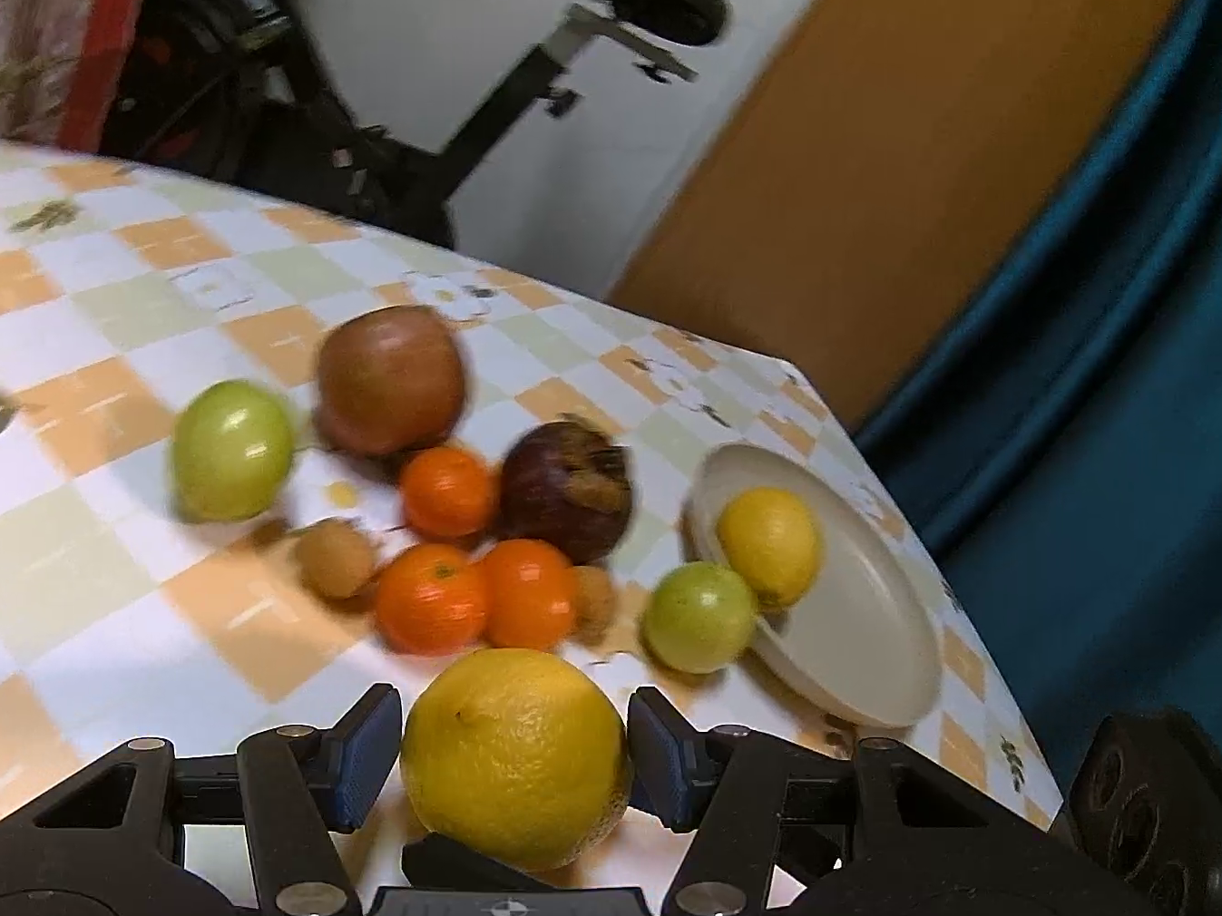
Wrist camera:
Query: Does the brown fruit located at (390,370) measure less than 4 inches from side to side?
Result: Yes.
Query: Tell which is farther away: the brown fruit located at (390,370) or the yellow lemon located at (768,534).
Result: The yellow lemon.
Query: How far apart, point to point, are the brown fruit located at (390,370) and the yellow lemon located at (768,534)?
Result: 6.8 inches.
